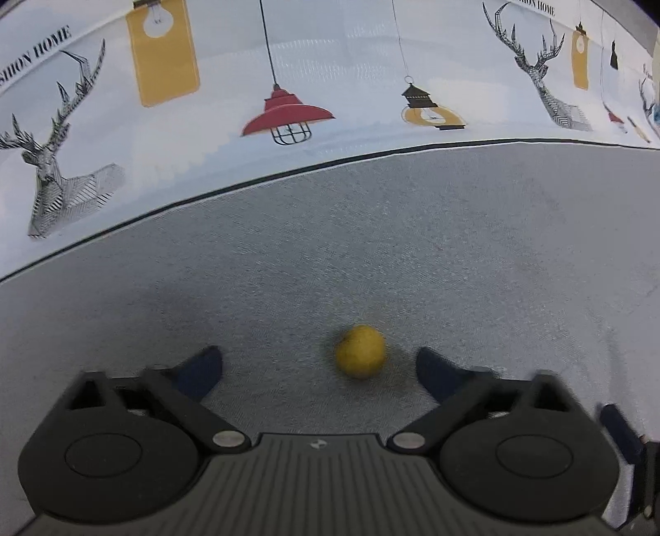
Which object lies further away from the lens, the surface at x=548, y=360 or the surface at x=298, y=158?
The surface at x=298, y=158
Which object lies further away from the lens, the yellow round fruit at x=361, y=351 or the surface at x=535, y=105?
The surface at x=535, y=105
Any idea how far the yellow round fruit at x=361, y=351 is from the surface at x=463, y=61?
Approximately 349 millimeters
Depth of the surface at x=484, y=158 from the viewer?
Approximately 232 millimeters
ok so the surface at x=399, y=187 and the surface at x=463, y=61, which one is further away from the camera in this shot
The surface at x=463, y=61
